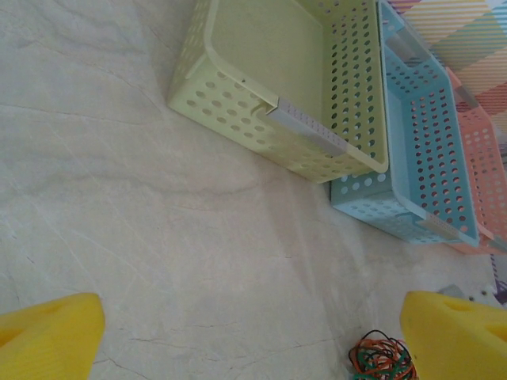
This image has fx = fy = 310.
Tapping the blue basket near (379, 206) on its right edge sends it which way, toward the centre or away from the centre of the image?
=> toward the centre
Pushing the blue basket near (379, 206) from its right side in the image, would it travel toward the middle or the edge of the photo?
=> the middle
